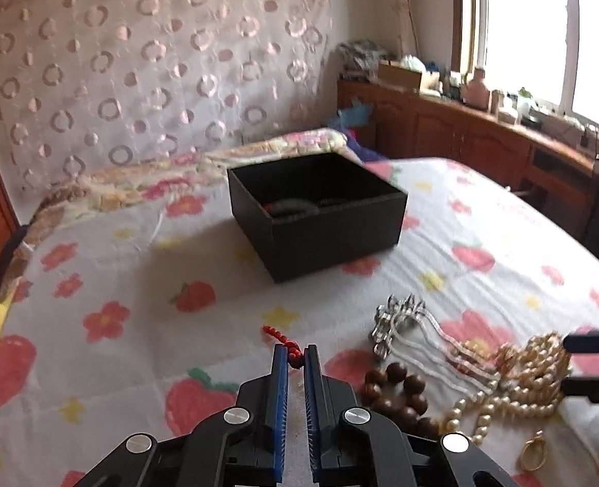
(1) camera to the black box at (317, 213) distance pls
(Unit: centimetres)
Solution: It's about 23.0 centimetres away.
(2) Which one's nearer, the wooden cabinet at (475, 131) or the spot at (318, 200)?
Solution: The spot at (318, 200) is closer to the camera.
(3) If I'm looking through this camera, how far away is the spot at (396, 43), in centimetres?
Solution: It's 187.9 centimetres away.
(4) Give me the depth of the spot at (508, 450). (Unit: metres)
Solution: I'd say 0.127 metres.
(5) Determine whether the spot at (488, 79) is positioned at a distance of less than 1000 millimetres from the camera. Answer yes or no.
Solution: No.
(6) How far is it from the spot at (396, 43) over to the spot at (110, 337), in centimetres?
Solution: ~242.4 centimetres
